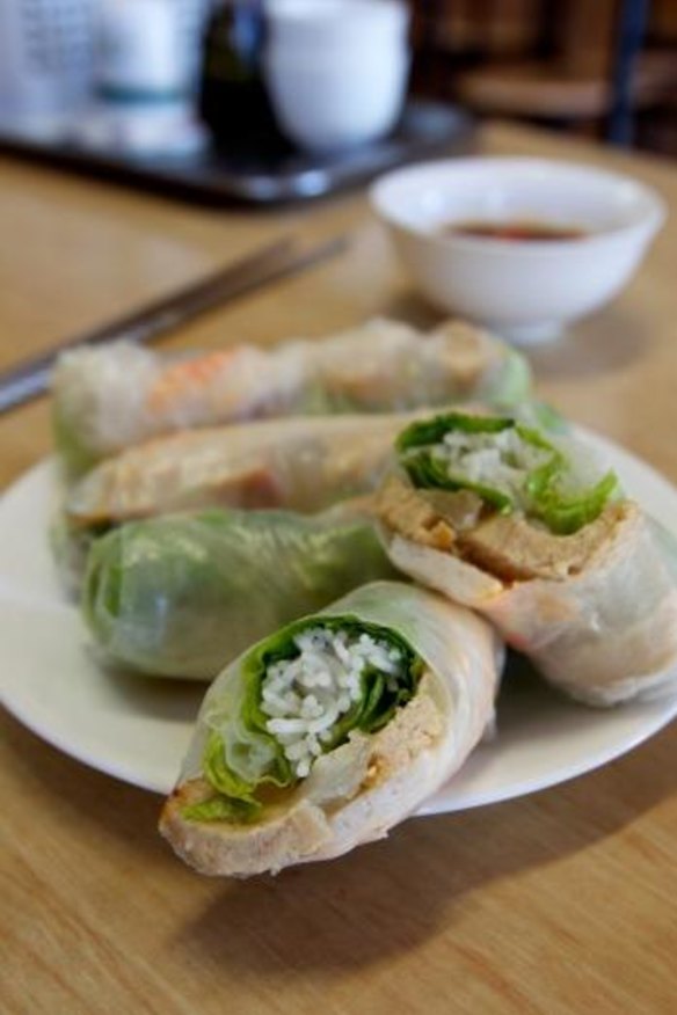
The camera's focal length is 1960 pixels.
Is the bowl rim nearer the camera than pixel (x=124, y=185) is?
[A] No [B] Yes
[B] Yes
Please tell me the depth of the white ceramic bowl at (x=517, y=267) as seen from the camera.
[A] 18.5 cm [B] 10.0 cm [C] 63.7 cm [D] 34.4 cm
[C] 63.7 cm
Hey, which is nearer the camera, pixel (x=113, y=823) or the cut rice paper roll at (x=271, y=381)?
[A] the cut rice paper roll at (x=271, y=381) [B] pixel (x=113, y=823)
[B] pixel (x=113, y=823)
